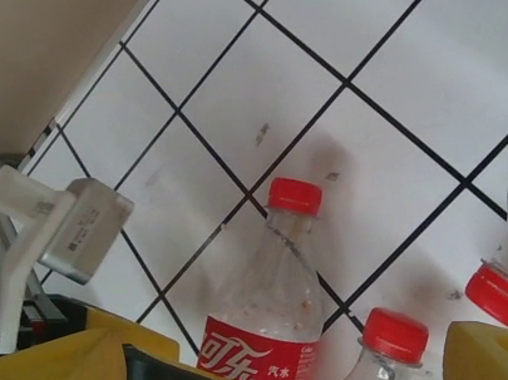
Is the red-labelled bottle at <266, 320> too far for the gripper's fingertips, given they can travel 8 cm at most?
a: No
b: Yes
b
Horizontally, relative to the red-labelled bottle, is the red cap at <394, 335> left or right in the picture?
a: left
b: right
b
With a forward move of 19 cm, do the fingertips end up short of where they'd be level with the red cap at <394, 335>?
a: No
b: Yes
a
